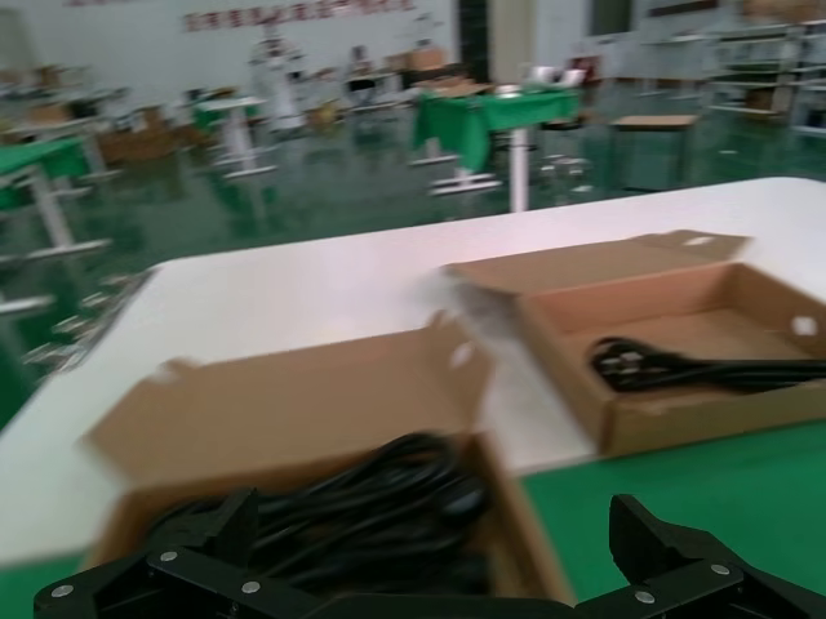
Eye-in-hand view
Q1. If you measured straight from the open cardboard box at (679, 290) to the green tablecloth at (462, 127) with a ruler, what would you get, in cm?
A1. 235.6 cm

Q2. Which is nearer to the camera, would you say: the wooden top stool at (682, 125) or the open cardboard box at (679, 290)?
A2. the open cardboard box

